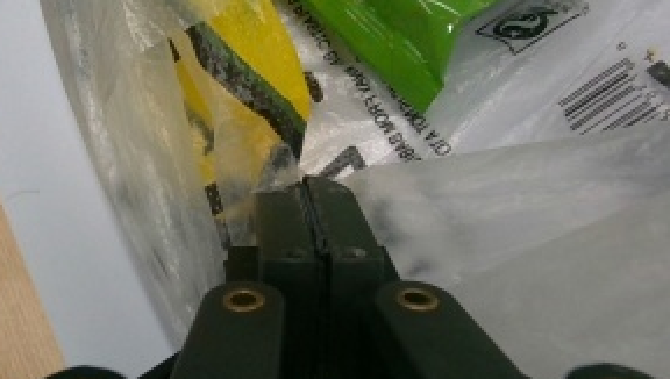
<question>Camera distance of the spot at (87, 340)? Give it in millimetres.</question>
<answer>108</answer>
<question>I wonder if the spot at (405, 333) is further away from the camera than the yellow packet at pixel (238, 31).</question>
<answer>no</answer>
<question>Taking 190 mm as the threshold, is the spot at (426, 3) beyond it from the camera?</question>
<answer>no</answer>
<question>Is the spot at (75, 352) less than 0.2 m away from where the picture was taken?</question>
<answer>yes</answer>
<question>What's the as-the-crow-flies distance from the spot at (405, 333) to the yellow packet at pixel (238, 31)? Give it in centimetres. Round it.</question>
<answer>7</answer>
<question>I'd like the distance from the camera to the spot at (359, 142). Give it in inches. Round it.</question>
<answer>4</answer>
